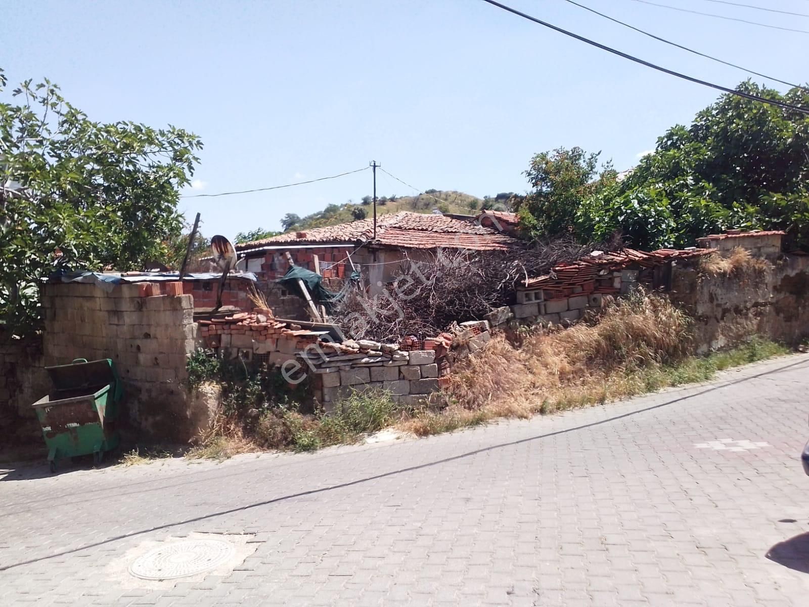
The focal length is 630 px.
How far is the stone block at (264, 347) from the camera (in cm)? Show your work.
Opposite edges: (253, 347), (275, 346)
Actual size ≈ 34.5 cm
Size in pixels = sqrt((275 - 253)^2 + (347 - 346)^2) = 22 px
Depth = focal length * actual size / size in pixels = 630 * 34.5 / 22 = 988.0 cm
